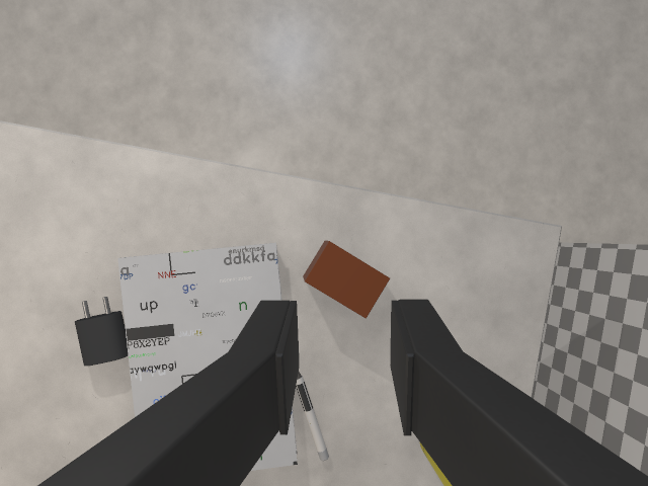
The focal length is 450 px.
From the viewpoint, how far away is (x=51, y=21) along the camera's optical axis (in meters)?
1.215

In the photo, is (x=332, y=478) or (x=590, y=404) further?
(x=590, y=404)

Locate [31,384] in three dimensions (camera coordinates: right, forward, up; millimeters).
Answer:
(-277, 426, -134)

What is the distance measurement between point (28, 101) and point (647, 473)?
4.960 ft

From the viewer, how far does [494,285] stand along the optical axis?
0.458m

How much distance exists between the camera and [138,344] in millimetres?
411

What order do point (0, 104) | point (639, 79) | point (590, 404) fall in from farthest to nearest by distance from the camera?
point (639, 79), point (0, 104), point (590, 404)

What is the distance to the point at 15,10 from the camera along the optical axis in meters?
1.208

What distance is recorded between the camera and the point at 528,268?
1.512 feet

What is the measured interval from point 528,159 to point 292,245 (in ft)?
3.648

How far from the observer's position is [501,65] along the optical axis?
4.302 feet

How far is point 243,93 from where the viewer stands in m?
1.257

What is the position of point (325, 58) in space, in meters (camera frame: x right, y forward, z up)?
(0.004, 1.272, 0.525)

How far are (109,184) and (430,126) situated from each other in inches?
41.32

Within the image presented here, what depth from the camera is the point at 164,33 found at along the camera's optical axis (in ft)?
4.061

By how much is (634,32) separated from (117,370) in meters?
1.631

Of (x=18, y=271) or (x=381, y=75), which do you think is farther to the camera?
(x=381, y=75)
